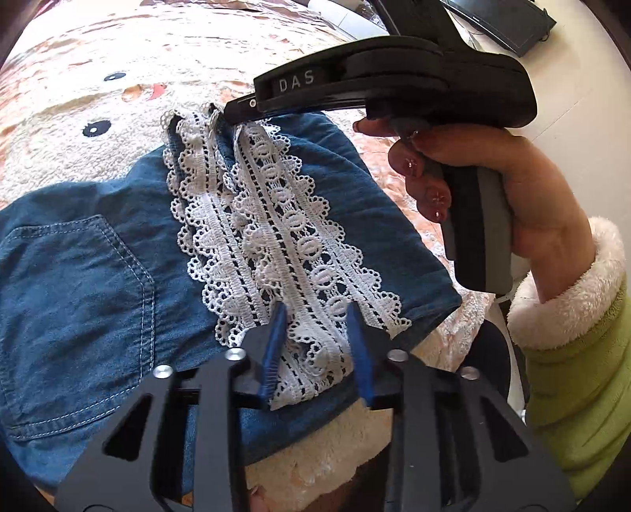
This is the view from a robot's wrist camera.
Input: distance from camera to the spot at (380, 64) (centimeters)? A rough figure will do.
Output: 6cm
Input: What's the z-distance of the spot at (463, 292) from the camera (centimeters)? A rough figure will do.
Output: 23cm
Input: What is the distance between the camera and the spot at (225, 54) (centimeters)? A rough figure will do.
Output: 25cm
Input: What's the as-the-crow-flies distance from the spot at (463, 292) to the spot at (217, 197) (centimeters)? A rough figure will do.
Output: 25cm
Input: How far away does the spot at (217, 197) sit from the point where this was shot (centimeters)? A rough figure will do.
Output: 13cm
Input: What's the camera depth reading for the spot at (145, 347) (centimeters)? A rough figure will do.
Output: 8cm
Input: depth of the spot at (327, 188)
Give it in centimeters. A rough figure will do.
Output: 16cm
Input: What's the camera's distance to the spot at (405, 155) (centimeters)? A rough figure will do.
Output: 11cm
